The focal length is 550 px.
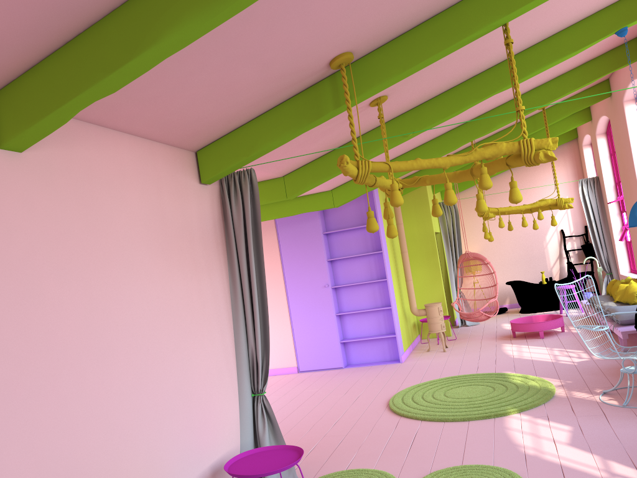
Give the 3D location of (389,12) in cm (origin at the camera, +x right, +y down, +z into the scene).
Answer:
(49, -159, 377)

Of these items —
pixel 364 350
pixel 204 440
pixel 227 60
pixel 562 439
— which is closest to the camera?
pixel 227 60

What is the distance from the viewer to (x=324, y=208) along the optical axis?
8.63 m

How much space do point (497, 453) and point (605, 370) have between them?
2854 mm

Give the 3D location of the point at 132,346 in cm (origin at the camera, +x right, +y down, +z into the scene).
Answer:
(-121, 66, 357)

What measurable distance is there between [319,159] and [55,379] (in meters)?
4.22

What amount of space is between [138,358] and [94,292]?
567 millimetres

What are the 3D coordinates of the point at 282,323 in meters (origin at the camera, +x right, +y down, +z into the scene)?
(-0.63, 1.39, 9.74)

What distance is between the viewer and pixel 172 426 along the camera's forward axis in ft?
12.6

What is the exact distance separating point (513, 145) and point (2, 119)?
3273 millimetres

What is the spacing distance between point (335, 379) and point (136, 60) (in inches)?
269

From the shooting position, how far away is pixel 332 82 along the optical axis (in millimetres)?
4356

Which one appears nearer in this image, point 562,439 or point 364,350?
point 562,439

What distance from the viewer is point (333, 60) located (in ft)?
13.4

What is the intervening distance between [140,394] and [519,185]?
39.4ft

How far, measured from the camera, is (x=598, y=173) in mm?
11362

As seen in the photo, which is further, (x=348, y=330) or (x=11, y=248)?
(x=348, y=330)

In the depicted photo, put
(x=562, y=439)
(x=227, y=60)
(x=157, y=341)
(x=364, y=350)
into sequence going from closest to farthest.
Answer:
(x=227, y=60) < (x=157, y=341) < (x=562, y=439) < (x=364, y=350)

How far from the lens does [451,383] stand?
280 inches

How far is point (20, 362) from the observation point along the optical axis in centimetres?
276

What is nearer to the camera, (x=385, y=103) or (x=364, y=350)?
(x=385, y=103)

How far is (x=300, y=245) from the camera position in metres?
9.59

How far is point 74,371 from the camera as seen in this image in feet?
10.1
